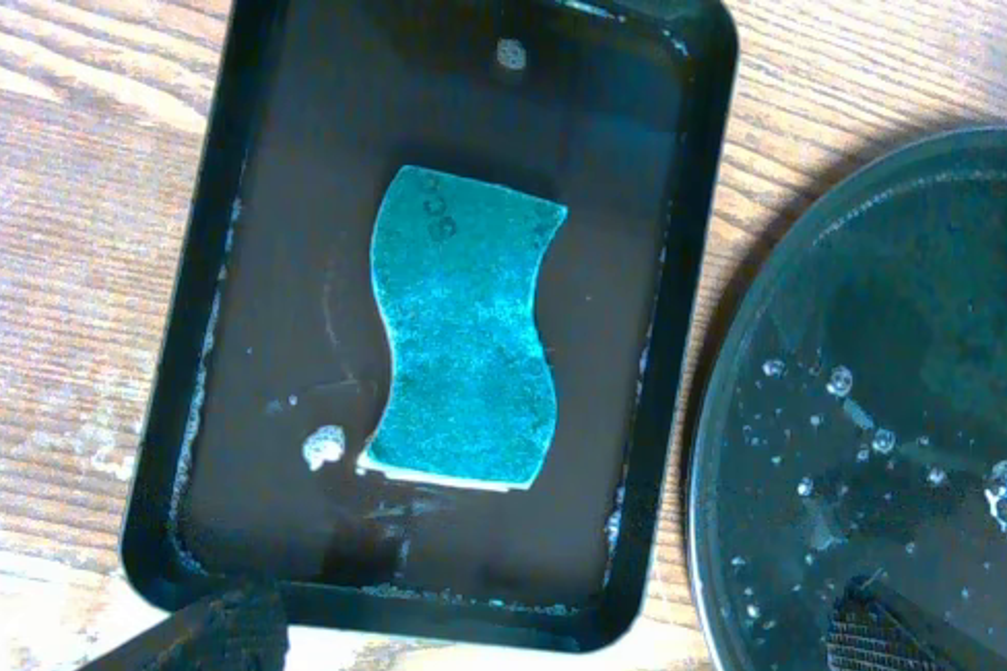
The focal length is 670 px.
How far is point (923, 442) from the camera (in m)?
0.334
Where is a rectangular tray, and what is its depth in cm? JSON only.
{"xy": [370, 89], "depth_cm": 27.4}
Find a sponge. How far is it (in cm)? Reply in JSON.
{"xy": [465, 230], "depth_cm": 28.1}
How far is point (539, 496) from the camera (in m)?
0.290
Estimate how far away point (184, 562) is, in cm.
25.3
